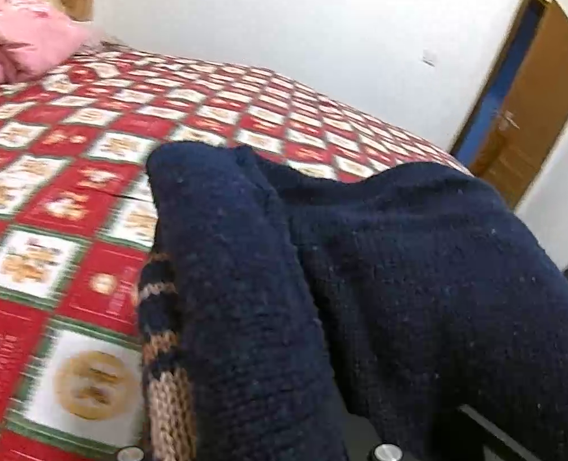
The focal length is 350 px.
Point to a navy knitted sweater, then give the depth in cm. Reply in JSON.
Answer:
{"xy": [411, 283], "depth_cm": 11.7}

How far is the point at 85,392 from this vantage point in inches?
7.06

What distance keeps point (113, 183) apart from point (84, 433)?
11.98 inches

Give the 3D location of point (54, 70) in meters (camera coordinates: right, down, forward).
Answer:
(-0.612, -0.489, 0.739)

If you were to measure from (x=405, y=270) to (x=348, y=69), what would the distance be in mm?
2298

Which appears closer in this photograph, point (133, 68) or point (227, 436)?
point (227, 436)

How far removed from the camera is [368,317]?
109mm

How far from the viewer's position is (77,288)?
9.61 inches

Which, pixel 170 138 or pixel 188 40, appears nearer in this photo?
pixel 170 138

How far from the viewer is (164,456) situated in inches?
2.41

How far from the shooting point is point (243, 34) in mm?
1908

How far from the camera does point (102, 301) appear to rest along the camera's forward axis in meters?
0.244

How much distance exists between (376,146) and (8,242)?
0.906m

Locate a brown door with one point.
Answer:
(536, 102)

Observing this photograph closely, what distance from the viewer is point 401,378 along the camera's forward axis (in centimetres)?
9.9

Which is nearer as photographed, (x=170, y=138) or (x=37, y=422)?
(x=37, y=422)

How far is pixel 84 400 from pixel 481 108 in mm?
2785

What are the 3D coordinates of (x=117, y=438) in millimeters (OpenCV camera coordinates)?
(-102, 123, 164)

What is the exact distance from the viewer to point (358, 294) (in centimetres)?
11.3
